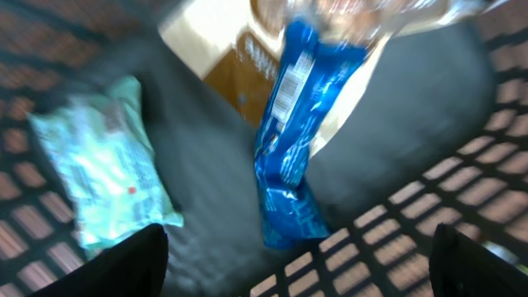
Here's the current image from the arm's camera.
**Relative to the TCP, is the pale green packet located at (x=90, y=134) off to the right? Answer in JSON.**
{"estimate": false}

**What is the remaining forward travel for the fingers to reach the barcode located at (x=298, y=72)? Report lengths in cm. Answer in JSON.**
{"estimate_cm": 13.7}

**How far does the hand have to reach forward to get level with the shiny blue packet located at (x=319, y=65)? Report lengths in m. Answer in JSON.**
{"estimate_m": 0.139}

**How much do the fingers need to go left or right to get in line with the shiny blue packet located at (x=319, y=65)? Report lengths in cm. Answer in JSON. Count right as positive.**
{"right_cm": 1.8}

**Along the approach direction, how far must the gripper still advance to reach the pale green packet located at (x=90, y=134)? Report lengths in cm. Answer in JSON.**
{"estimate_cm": 13.4}

